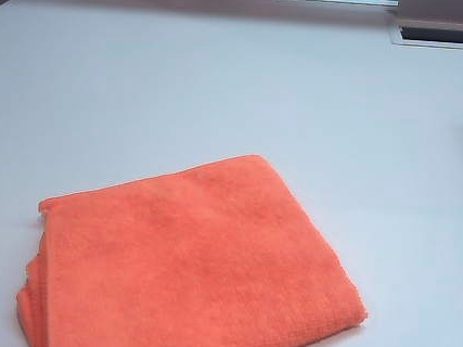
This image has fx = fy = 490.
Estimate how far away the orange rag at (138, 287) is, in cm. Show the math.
True size ≈ 16.5 cm
Edges: (20, 324), (320, 233)
Apparent size = √((320 - 20)² + (324 - 233)²) = 313 px
Distance from the camera = focal length · true size / apparent size = 490 · 16.5 / 313 = 25.8 cm
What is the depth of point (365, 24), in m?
0.653
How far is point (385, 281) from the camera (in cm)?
28.4
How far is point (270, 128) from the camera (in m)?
0.422
